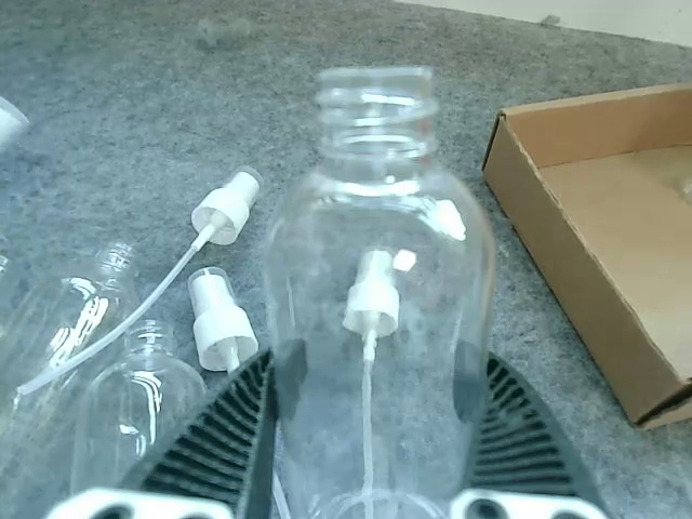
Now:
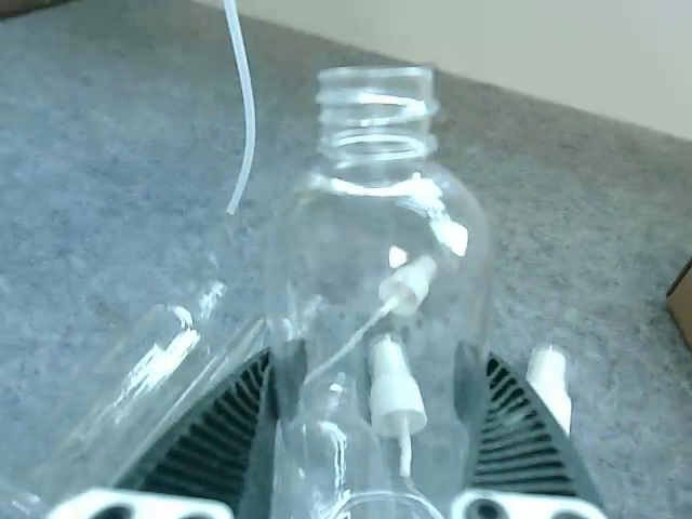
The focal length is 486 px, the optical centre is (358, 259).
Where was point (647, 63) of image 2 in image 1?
out of view
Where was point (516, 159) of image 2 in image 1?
[334, 61]
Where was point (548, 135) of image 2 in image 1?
[364, 32]
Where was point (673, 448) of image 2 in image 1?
[497, 307]
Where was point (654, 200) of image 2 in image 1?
[468, 81]
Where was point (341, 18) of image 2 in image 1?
out of view
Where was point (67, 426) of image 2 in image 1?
out of view
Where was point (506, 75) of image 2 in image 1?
out of view
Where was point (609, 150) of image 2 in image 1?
[424, 39]
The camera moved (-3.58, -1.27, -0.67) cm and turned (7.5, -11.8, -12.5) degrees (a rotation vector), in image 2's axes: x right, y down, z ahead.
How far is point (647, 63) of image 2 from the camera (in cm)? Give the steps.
Same point in image 1: out of view, so can't triangulate
Depth by eye ≈ 37.0 cm
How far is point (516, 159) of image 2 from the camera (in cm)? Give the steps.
Same point in image 1: (334, 61)
Lens distortion: small
Corrected for the turn = (334, 61) rotated by (-7.5, 11.8, 12.5) degrees = (469, 139)
Disparity in x = 469 - 516 = -47 px
Pixels from centre = 469 - 358 = 111 px
Depth = (focal length * move right - pixels from centre * move ahead) / disparity = (486 * (-3.58) - 111 * (-0.67)) / (-47) = (-1739.88 - (-74.37)) / (-47) = -1665.51 / (-47) = 35.4 cm
